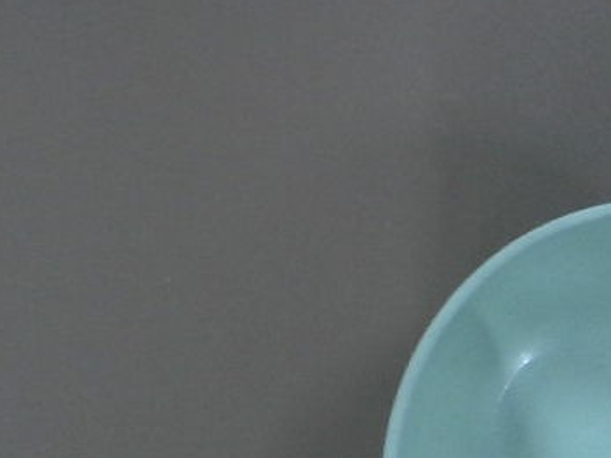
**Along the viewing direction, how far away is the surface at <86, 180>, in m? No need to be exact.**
Somewhere near 0.24 metres.

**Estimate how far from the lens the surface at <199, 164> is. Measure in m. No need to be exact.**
The depth is 0.25 metres.

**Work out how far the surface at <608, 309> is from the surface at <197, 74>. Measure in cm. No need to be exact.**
14 centimetres or so.

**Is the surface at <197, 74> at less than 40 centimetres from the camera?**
Yes

